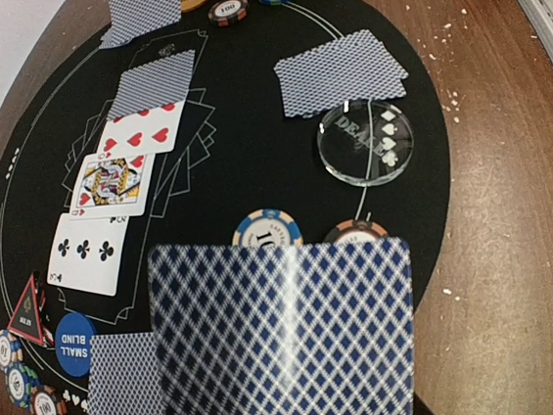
I need to know if point (532, 345) is closer than 3 inches to the camera. Write 1 for yes and 0 for no. 0
Give an estimate of the distance between point (93, 269) and point (327, 196). Report lengths in inches. 7.0 inches
Which of point (374, 355) and point (455, 25) is at the front, depth-wise? Point (374, 355)
